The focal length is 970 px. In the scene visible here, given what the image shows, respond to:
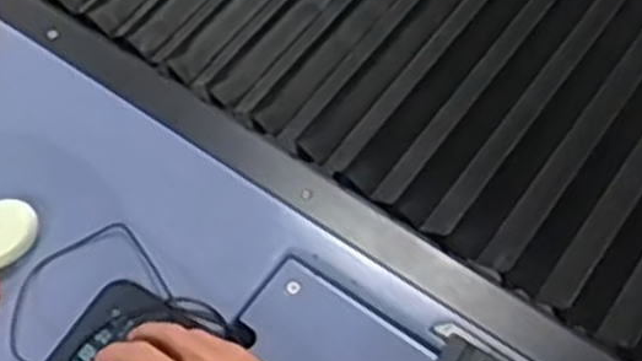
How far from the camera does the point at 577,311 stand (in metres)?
0.681

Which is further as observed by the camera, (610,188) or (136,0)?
(136,0)

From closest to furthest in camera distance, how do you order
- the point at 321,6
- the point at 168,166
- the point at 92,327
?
1. the point at 92,327
2. the point at 168,166
3. the point at 321,6

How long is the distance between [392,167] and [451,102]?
79 mm

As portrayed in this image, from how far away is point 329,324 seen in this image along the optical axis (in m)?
0.697

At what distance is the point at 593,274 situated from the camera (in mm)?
697

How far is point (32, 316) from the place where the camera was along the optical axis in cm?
74.5

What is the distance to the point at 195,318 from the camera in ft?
2.285

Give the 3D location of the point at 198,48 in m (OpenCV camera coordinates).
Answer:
(-0.104, -0.112, 0.822)

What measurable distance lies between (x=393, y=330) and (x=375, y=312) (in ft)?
0.064

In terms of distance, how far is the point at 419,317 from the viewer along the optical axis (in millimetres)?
690

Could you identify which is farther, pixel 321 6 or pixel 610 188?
pixel 321 6

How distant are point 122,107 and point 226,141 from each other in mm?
97

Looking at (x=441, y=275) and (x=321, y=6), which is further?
(x=321, y=6)

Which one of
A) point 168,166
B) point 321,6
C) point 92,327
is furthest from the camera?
point 321,6

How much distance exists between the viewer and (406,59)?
80.6 cm

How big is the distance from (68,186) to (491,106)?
346mm

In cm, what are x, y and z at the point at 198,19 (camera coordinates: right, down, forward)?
(-10.7, -14.1, 84.3)

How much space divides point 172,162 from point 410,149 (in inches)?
7.43

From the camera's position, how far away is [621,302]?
2.267 feet

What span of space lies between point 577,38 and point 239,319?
1.203ft

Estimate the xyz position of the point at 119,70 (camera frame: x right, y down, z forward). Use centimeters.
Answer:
(-16.8, -9.2, 81.3)

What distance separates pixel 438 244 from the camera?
0.719 metres
